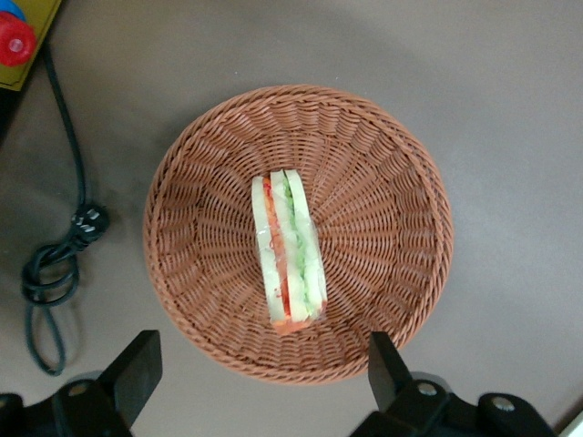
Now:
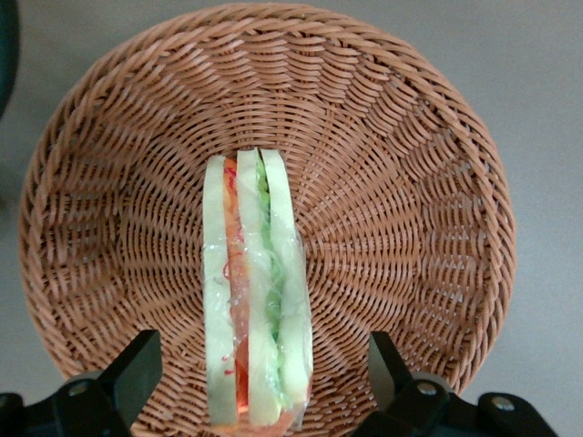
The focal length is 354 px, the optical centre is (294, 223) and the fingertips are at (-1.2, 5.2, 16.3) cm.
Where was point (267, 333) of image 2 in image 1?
[297, 275]
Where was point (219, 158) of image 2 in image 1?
[259, 178]
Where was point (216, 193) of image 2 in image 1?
[260, 200]
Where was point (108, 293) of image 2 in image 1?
[193, 271]
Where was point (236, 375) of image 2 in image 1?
[282, 298]
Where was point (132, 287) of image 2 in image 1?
[207, 266]
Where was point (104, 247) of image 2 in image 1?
[188, 241]
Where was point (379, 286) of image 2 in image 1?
[371, 253]
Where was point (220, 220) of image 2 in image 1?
[264, 216]
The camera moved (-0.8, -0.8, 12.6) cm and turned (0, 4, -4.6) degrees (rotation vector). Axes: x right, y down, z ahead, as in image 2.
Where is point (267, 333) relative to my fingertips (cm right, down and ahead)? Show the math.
In image 1: (297, 275)
Lens distortion: small
Without the rotation = (297, 275) rotated by (0, -4, 4.6) degrees = (268, 274)
Parallax in y = 274 - 333 = -59 px
Pixels from centre = 274 - 223 = 51 px
Depth = (focal length · move down - pixels from centre · move ahead) / parallax = (354 · (-0.8) - 51 · 12.6) / (-59) = (-283.2 - 642.6) / (-59) = -925.8 / (-59) = 15.7 cm
Right of the camera = (x - centre x) · depth / focal length = (267 - 294) · 15.7 / 354 = -1.2 cm
Down from the camera = (y - centre y) · depth / focal length = (333 - 223) · 15.7 / 354 = 4.9 cm
From the fingertips = (right, down, depth) - fingertips = (-1.2, 4.9, 15.7) - (-1.2, 5.2, 16.3) = (0.0, -0.3, -0.6) cm
Would closing now pinch that exact spot? yes
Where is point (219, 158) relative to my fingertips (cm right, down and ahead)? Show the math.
In image 1: (259, 178)
Lens distortion: small
Without the rotation = (259, 178) rotated by (0, -4, 4.6) degrees = (238, 174)
Parallax in x = 238 - 219 = 19 px
Pixels from centre = 238 - 294 = -56 px
Depth = (focal length · move right - pixels from centre · move ahead) / parallax = (354 · (-0.8) - (-56) · 12.6) / 19 = (-283.2 - (-705.6)) / 19 = 422.4 / 19 = 22.2 cm
Right of the camera = (x - centre x) · depth / focal length = (219 - 294) · 22.2 / 354 = -4.7 cm
Down from the camera = (y - centre y) · depth / focal length = (158 - 223) · 22.2 / 354 = -4.1 cm
From the fingertips = (right, down, depth) - fingertips = (-4.7, -4.1, 22.2) - (-1.2, 5.2, 16.3) = (-3.5, -9.3, 5.9) cm
Would closing now pinch that exact spot? no
